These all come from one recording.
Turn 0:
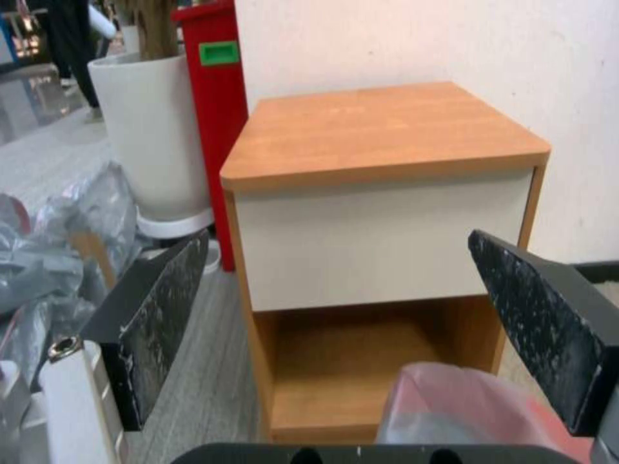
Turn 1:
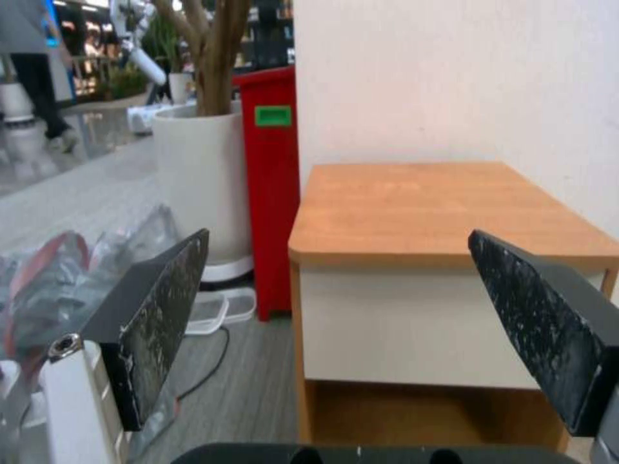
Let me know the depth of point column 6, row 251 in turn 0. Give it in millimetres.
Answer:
598 millimeters
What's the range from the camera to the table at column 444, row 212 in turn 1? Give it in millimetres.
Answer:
445 millimeters
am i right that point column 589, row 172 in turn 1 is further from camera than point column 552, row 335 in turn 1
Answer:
yes
